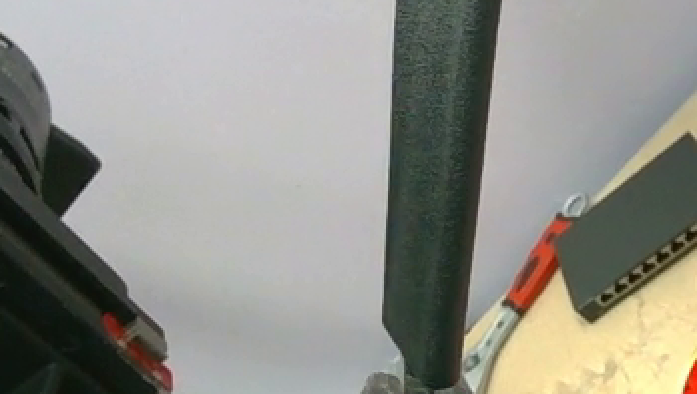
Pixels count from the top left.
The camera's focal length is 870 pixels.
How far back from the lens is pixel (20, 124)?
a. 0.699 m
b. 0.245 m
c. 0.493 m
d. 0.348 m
b

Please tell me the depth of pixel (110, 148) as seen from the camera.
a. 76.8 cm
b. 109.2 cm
a

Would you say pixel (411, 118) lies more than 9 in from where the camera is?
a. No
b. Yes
a

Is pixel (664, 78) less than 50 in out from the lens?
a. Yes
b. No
a

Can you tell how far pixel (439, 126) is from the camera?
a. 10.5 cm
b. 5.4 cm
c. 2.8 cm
a

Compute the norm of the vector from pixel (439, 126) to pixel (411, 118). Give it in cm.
0.4 cm

